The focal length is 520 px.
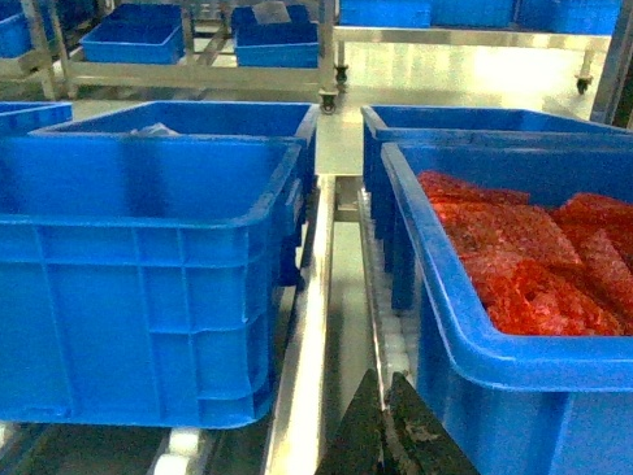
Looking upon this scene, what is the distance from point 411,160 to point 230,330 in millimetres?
381

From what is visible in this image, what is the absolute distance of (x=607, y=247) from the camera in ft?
1.622

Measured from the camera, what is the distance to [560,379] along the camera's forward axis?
186 millimetres

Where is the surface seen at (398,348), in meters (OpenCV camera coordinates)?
(0.082, 0.112, 0.517)

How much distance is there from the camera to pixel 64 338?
13.94 inches

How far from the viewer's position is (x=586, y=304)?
0.406 meters

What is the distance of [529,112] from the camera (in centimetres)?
104.7

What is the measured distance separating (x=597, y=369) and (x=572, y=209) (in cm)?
41.9

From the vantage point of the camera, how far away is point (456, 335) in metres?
0.206

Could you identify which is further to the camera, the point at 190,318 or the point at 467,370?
the point at 190,318

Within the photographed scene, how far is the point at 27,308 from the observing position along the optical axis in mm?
350

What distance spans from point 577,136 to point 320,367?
0.448 meters

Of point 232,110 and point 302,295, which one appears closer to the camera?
point 302,295

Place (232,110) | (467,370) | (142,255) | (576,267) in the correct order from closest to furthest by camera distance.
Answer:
(467,370) → (142,255) → (576,267) → (232,110)

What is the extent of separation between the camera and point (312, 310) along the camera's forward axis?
1.877 ft

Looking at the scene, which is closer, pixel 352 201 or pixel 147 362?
pixel 147 362

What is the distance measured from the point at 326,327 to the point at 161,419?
21.8cm

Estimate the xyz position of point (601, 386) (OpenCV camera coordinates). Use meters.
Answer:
(0.105, 0.055, 0.187)

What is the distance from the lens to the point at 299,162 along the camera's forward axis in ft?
1.875

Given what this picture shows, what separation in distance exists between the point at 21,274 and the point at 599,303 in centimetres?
45.2

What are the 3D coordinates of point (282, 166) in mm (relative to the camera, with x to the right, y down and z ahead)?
(-32, -66, 495)

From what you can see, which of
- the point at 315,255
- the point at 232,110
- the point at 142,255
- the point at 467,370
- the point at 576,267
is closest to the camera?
the point at 467,370

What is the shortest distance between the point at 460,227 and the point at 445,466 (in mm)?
498
